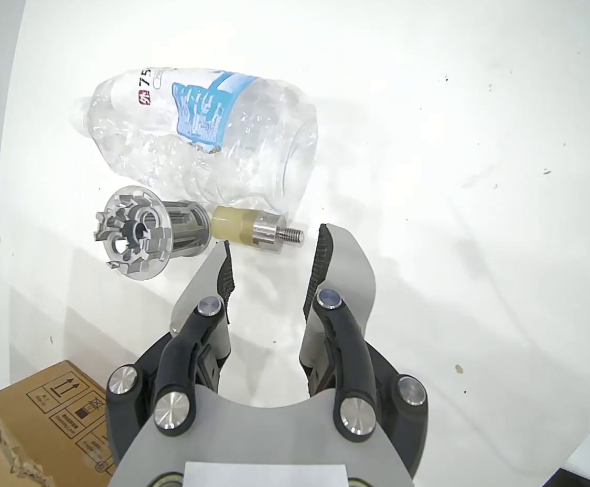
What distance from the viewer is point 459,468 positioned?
159mm

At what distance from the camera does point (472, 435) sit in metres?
0.154

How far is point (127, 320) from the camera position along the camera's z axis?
22.1 centimetres

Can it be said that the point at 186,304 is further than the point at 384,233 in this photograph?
No

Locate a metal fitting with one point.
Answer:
(161,230)

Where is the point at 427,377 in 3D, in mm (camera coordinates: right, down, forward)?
(81, 83, 158)

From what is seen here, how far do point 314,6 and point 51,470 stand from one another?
1.284 feet

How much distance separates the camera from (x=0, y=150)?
0.249 meters

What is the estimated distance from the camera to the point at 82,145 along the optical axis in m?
0.210

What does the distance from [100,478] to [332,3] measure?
1.269 feet

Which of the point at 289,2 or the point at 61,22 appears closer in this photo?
the point at 289,2

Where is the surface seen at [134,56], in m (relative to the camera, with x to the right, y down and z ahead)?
(-0.134, -0.156, 0.183)

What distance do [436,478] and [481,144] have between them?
216mm

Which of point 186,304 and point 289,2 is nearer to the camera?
point 186,304

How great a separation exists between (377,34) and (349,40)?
0.016 meters

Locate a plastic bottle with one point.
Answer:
(202,135)

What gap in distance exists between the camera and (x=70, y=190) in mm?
221

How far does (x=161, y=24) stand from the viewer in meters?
0.174

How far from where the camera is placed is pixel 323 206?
0.528 feet
